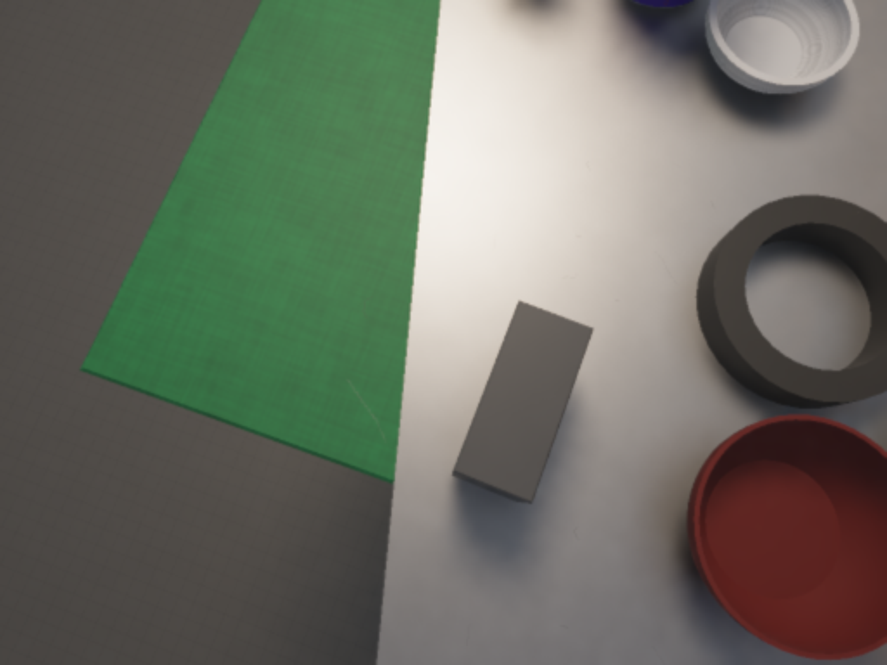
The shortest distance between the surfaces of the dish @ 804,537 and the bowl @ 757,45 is 178 mm.
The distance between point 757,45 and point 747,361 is 196 mm.
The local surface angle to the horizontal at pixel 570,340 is 0°.
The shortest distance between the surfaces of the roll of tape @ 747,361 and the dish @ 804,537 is 12 mm.
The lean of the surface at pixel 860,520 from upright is 39°.
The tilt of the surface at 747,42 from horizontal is 0°.
